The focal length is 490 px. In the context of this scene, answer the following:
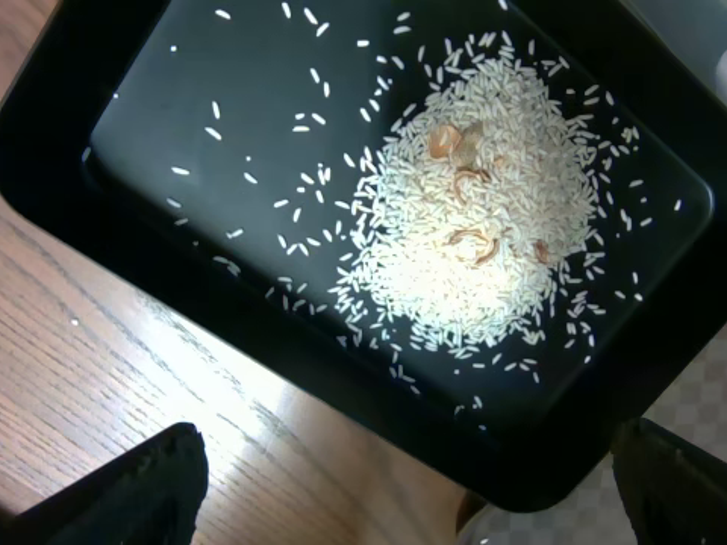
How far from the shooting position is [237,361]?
24.7cm

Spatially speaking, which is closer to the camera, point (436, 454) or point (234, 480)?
point (436, 454)

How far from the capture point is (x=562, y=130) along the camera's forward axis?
213 millimetres

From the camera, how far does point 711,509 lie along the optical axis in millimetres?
64

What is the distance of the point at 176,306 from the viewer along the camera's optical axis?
195 mm

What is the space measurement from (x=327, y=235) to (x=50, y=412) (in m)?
0.163

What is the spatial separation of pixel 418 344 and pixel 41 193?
17.0cm

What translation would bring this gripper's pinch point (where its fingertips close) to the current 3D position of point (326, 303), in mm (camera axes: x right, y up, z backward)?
(-25, 19, -140)

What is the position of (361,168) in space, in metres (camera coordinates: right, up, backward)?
(-0.001, 0.046, -0.219)

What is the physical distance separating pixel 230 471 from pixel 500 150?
0.210m

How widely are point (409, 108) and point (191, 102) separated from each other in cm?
9.2

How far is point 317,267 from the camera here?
0.231 metres

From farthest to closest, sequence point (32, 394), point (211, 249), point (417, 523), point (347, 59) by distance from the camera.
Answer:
1. point (417, 523)
2. point (32, 394)
3. point (211, 249)
4. point (347, 59)

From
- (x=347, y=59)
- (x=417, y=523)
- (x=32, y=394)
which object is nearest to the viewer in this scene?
(x=347, y=59)

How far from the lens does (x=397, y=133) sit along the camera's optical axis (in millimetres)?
214

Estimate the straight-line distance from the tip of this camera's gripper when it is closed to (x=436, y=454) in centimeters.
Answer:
14.0

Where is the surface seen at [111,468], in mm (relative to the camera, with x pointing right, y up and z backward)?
(-38, -30, -78)

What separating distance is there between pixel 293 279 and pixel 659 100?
0.580 feet

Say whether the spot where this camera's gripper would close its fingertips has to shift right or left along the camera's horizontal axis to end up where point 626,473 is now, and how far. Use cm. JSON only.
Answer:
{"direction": "right", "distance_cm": 4.2}

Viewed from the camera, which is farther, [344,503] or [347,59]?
[344,503]

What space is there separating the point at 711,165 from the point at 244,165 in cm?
20.8

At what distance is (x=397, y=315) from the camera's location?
0.237m

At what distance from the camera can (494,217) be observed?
0.723 feet

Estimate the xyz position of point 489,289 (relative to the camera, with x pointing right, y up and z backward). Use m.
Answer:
(0.060, -0.008, -0.230)

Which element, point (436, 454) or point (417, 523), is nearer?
point (436, 454)

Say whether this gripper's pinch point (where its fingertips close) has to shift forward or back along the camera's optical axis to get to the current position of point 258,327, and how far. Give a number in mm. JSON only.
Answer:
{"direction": "forward", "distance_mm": 127}

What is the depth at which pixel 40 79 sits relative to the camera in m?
0.177
